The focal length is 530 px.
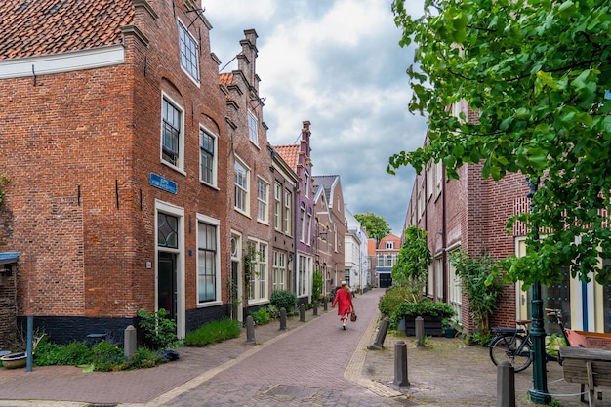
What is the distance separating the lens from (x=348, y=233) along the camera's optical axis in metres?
59.5

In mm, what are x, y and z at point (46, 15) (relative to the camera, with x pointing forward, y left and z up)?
(13148, 6471, 4704)

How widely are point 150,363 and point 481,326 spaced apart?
24.9 feet

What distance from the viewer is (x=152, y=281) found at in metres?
11.8

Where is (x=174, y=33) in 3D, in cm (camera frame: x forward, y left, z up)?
(1340, 334, 432)

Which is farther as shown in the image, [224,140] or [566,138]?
[224,140]

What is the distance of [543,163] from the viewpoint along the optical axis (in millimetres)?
3186

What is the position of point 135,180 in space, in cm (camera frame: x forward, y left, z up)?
(1115, 361, 50)

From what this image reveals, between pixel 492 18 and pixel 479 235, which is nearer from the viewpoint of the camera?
pixel 492 18

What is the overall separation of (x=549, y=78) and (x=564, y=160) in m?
2.56

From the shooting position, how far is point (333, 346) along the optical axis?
44.4 ft

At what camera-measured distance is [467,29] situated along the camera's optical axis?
15.0 feet

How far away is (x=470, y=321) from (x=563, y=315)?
2.29 metres

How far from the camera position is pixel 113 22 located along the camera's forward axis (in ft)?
39.2

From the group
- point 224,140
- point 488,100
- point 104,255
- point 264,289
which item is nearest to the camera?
point 488,100

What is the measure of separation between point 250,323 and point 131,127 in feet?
19.3

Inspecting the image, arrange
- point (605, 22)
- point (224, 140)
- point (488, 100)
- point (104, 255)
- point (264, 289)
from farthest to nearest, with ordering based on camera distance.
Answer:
point (264, 289) → point (224, 140) → point (104, 255) → point (488, 100) → point (605, 22)

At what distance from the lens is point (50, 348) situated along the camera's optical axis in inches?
418

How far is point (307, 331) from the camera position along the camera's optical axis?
698 inches

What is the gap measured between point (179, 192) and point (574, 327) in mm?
9610

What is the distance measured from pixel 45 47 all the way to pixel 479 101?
10.6 metres

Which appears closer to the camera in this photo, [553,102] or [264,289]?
[553,102]

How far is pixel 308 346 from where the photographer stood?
1353 cm
